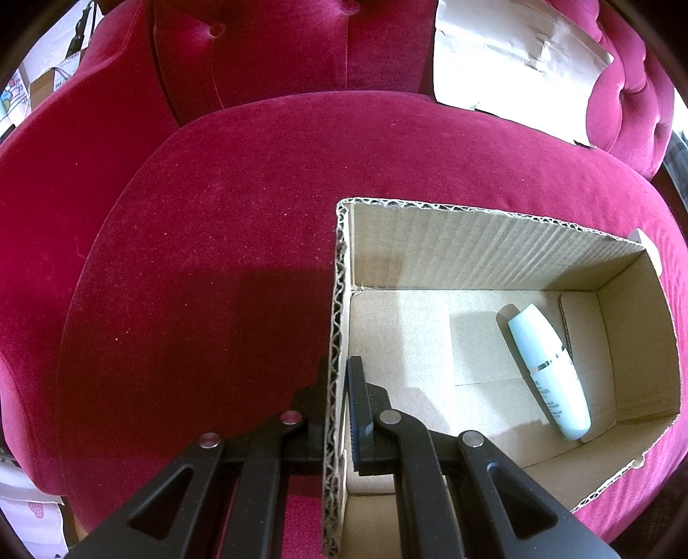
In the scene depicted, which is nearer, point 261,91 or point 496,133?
point 496,133

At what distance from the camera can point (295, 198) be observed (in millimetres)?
193

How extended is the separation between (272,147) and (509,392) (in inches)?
10.78

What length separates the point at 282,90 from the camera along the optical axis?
0.981 ft

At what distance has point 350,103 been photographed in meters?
0.260

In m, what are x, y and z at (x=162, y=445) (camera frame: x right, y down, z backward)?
(-0.123, 0.106, -0.124)

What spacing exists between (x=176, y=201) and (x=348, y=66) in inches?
11.08

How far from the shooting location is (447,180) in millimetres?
203

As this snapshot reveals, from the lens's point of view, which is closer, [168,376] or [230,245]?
[168,376]

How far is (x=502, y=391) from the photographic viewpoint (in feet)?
0.374

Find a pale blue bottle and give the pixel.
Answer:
(546, 369)

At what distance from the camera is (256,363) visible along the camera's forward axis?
146mm

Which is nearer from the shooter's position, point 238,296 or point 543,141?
point 238,296

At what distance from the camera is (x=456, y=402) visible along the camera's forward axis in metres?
0.115

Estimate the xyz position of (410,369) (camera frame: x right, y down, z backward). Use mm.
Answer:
(33, 40, -124)

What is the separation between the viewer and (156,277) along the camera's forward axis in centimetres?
17.3

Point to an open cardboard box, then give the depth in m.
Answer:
(473, 240), 0.107 m

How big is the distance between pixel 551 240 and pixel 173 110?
0.521m

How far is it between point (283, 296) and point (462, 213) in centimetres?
11.4
